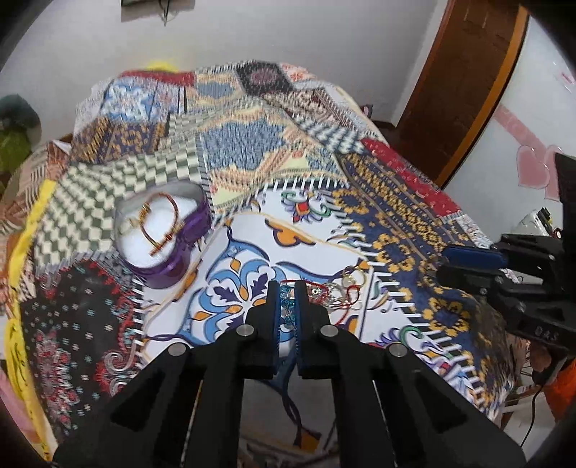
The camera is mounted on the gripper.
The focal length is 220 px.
shallower of the surface at 427,68 and the surface at 409,245 - The surface at 409,245
the surface at 176,76 z distance from camera - 49 cm
distance from camera to the surface at 335,336 - 7 cm
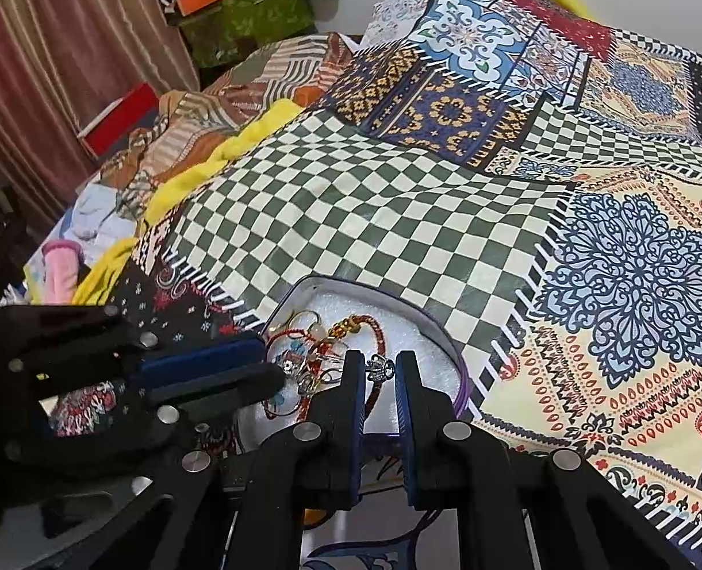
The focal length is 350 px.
shallower of the surface at 395,186 and the surface at 231,14 - The surface at 395,186
the surface at 217,413 z distance from camera - 11 cm
distance from camera to the surface at 229,239 - 25 cm
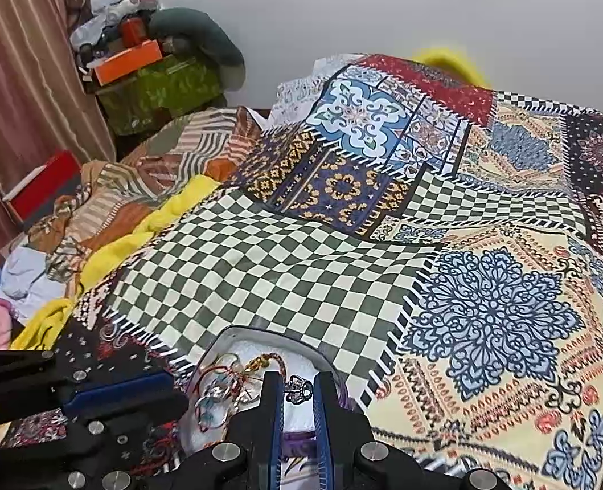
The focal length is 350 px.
shallower of the surface at 551,213 and the surface at 69,243 - The surface at 551,213
the surface at 5,374 z distance from camera - 12 cm
distance from camera to the surface at 377,49 - 117 cm
